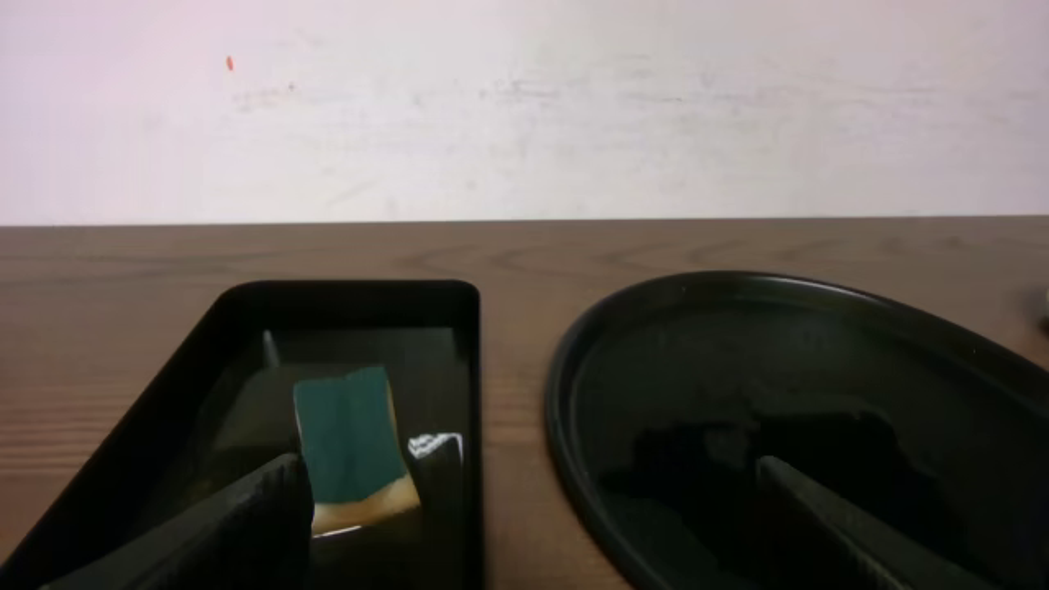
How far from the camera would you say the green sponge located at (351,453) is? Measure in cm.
roughly 28.8 cm
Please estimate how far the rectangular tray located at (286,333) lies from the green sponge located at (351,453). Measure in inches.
roughly 6.5 in
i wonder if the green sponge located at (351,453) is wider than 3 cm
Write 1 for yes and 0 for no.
1
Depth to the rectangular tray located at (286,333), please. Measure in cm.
roughly 41.1 cm
